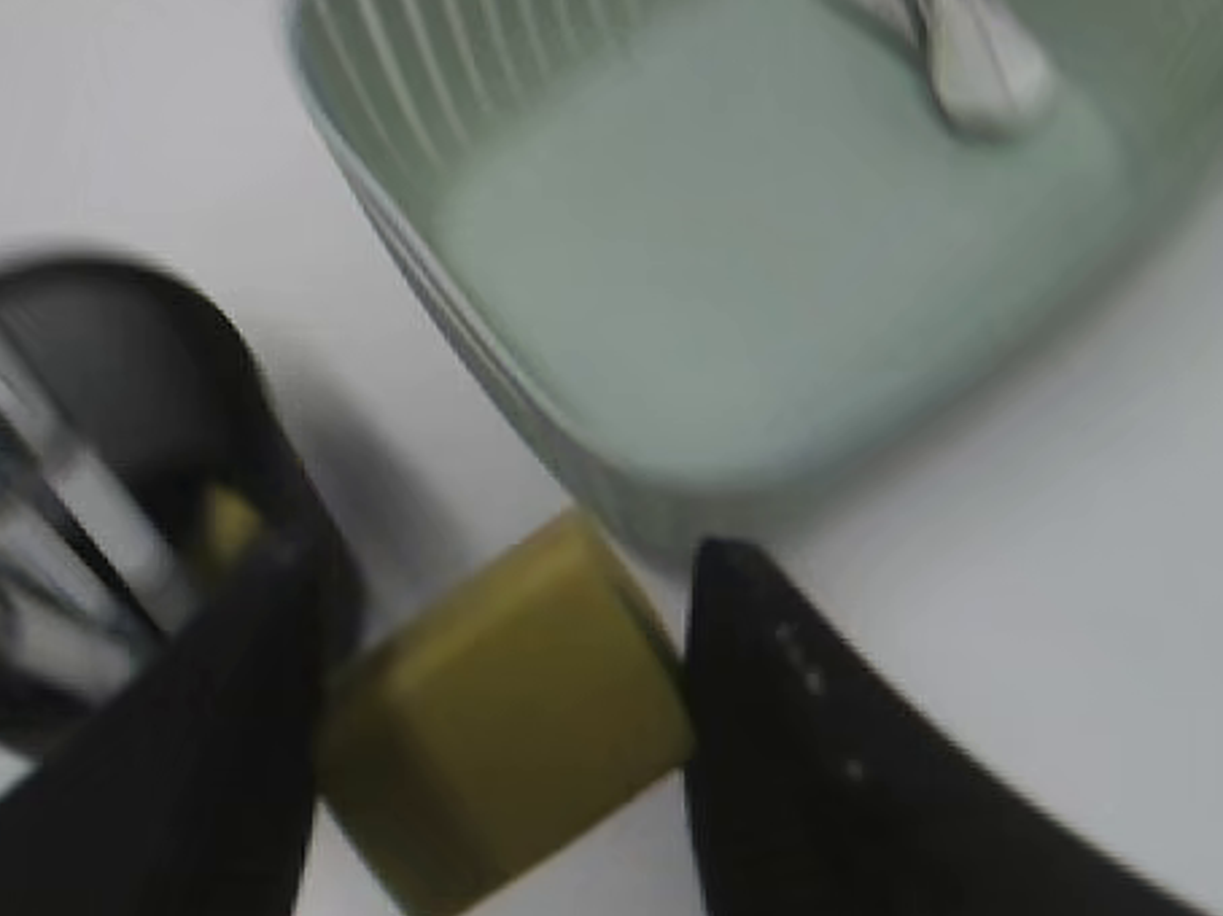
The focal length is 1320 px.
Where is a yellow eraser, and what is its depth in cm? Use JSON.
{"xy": [488, 734], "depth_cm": 10.8}
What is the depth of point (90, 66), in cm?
35.9
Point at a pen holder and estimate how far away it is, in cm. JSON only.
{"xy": [146, 367], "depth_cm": 21.7}
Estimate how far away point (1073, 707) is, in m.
0.27
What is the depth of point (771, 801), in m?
0.09
